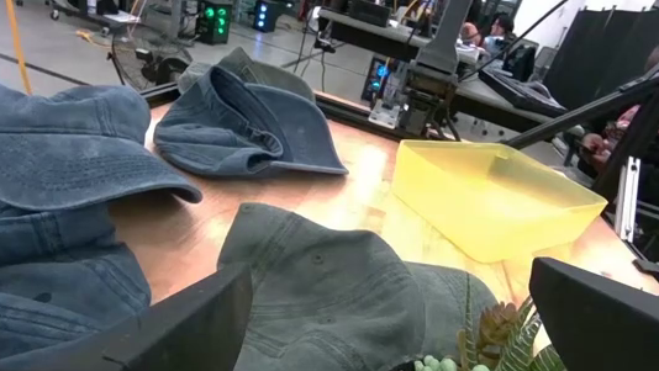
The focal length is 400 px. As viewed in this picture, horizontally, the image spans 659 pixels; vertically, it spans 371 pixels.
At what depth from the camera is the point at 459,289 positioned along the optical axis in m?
0.289

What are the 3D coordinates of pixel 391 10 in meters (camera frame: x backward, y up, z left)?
(-1.238, 0.536, -0.193)

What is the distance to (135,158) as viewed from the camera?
29.3cm

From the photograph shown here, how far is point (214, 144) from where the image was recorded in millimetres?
468

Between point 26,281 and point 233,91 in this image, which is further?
point 233,91

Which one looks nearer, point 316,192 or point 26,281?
point 26,281

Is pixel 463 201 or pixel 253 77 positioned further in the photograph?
pixel 253 77

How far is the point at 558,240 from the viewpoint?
509 millimetres

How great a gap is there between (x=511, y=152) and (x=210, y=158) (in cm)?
47.9

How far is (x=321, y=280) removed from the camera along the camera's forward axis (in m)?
0.262

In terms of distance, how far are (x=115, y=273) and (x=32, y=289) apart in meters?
0.040

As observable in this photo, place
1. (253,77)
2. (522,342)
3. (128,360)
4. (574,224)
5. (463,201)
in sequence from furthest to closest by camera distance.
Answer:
(253,77) → (574,224) → (463,201) → (522,342) → (128,360)

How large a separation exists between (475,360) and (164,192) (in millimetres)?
312

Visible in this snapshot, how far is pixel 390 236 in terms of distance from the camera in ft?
1.416

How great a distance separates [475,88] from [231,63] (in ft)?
2.581

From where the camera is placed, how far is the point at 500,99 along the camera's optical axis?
1159 millimetres

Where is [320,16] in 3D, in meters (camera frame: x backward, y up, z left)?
(-1.194, 0.495, 0.025)

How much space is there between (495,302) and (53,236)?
0.976 ft

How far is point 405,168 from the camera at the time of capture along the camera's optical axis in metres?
0.502

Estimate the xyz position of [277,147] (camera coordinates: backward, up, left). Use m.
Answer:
(-0.495, 0.046, 0.063)

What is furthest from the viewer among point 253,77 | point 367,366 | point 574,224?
point 253,77

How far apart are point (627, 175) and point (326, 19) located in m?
0.890

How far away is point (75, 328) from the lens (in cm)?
20.7
